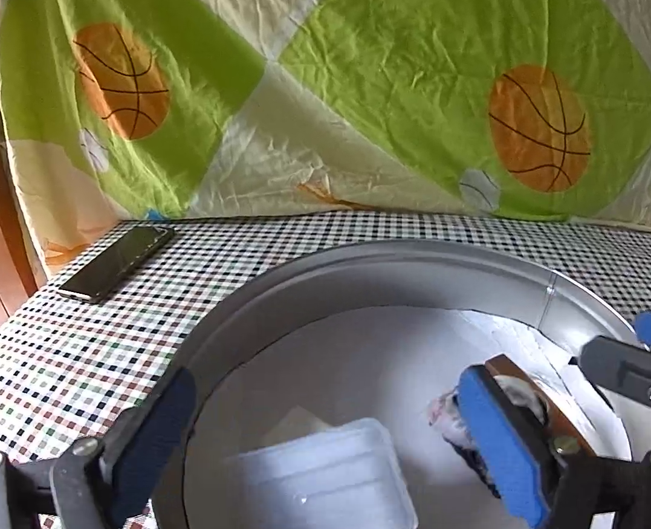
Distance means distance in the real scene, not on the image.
Please estimate how far the spot at pixel 510,298 lies from the spot at pixel 401,171. Round it.
~24cm
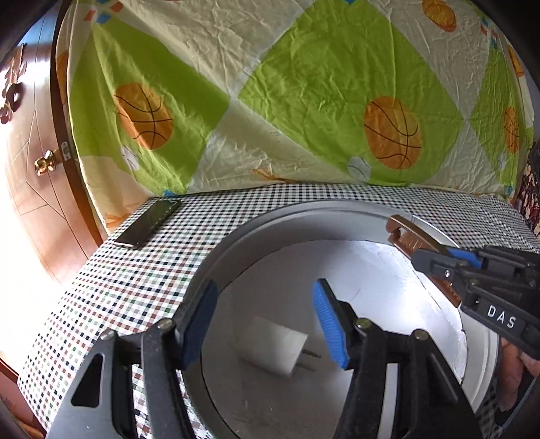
Please estimate how far the spot at pixel 236,318 lies from the spot at pixel 402,109. Round it.
~46cm
